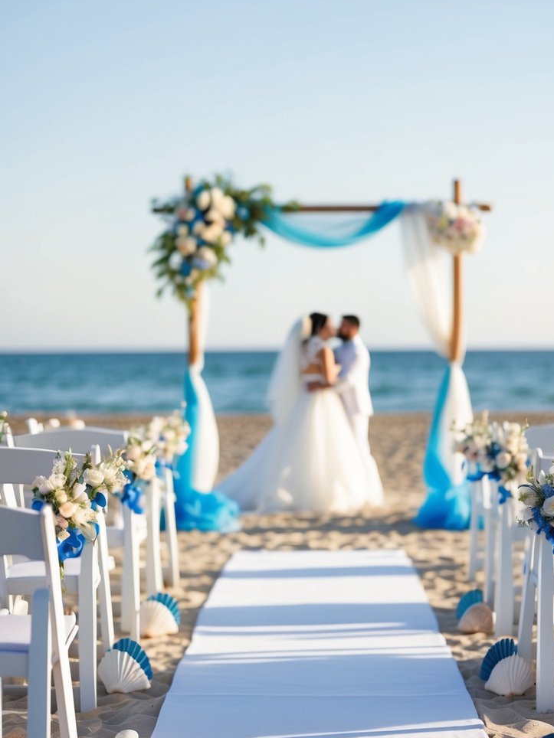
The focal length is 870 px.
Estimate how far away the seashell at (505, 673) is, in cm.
358.8
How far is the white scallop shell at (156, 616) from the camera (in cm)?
440.6
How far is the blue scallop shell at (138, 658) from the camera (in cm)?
370.5
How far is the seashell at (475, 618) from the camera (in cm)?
441.4
